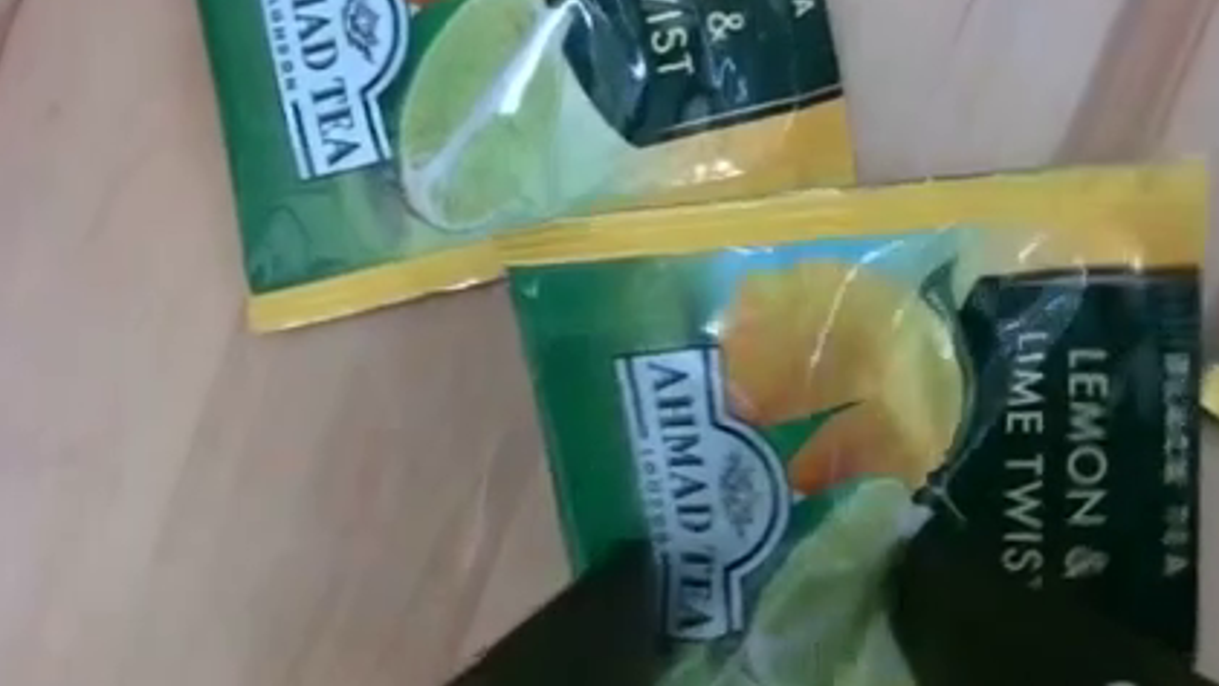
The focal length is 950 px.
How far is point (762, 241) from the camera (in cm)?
9.6
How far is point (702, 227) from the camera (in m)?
0.10
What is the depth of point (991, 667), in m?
0.08
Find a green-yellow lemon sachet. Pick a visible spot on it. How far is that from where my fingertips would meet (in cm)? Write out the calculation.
Where the fingertips would meet: at (805, 597), depth ≈ 10.9 cm
Green-yellow lemon sachet: at (844, 366), depth ≈ 9.8 cm
Forward = object depth - fingertip depth = 9.8 - 10.9 = -1.1 cm
Right of the fingertips ≈ 0.3 cm
Down from the fingertips ≈ -2.6 cm
Straight-line distance = √(forward² + right² + down²) = √((-1.1)² + 0.3² + (-2.6)²) = 2.8 cm
